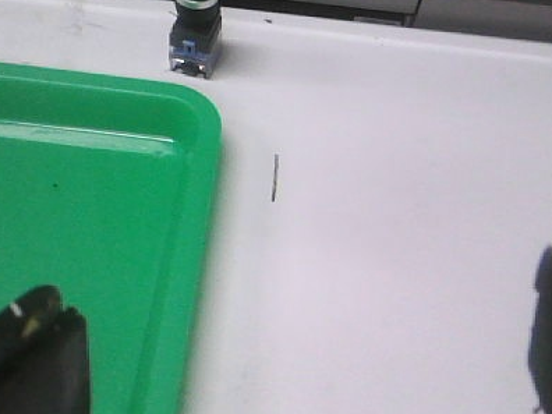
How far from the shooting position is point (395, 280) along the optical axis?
0.40 metres

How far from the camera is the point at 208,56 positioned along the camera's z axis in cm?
46.5

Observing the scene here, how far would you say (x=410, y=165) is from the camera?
45.5 cm

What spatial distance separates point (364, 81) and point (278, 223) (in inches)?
5.77

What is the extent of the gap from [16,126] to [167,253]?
14.3 cm

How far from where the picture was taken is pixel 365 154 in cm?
45.7

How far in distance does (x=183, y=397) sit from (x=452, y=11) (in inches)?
14.21

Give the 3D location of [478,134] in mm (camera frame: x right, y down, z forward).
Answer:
(143, -51, 480)

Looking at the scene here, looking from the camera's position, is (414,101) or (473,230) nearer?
(473,230)

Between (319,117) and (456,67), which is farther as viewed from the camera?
(456,67)

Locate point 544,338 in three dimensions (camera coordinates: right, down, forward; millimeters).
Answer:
(42, 21, 111)

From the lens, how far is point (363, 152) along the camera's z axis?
458mm

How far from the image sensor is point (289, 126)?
0.47m

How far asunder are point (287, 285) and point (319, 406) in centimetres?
6.9

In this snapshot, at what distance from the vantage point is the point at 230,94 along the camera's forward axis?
0.48 m

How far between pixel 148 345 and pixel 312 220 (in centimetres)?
12.6

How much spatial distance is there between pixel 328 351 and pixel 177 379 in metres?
0.09

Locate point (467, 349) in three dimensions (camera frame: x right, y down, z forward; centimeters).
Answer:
(10.4, 7.7, 38.2)

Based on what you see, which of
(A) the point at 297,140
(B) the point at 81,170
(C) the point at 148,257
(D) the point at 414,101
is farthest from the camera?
(D) the point at 414,101

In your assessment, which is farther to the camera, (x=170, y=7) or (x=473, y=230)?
(x=170, y=7)

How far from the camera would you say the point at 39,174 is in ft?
1.37

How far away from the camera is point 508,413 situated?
363 mm

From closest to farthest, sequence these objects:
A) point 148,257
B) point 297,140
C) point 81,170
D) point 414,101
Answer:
point 148,257
point 81,170
point 297,140
point 414,101
